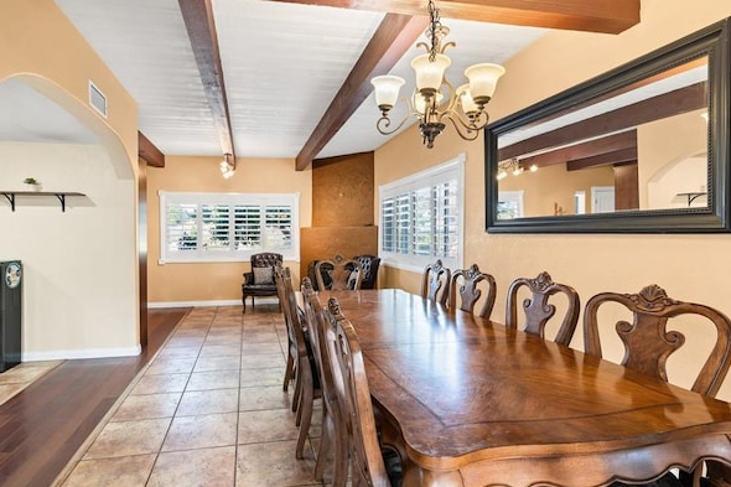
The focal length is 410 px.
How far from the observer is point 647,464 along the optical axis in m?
1.05

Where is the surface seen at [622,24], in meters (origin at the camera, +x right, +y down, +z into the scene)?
(1.43, -1.22, 2.34)

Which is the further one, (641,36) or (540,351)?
(641,36)

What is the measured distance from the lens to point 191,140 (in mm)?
6328

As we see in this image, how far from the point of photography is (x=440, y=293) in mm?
3211

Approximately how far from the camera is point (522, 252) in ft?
11.0

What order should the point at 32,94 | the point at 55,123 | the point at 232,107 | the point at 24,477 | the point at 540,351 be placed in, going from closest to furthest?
the point at 540,351
the point at 24,477
the point at 32,94
the point at 55,123
the point at 232,107

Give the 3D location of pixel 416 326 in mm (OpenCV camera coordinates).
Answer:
(284, 460, 2284)

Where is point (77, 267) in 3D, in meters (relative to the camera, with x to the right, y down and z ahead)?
(-3.06, 0.25, 4.34)

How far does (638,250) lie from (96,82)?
13.0ft

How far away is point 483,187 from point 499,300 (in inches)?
41.4

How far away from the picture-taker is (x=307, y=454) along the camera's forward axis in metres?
2.43

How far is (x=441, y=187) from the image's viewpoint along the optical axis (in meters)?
4.89

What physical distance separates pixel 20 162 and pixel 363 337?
4.33m

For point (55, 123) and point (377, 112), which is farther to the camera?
point (377, 112)

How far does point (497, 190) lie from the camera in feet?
12.0

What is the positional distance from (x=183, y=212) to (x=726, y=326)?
7.74 meters

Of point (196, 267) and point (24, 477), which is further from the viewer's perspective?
point (196, 267)

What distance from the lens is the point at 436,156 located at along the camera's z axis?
16.1 feet

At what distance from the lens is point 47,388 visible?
3.47 metres

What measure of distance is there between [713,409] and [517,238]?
2315 millimetres

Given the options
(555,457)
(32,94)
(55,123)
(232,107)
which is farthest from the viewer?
(232,107)

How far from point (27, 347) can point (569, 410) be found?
513cm
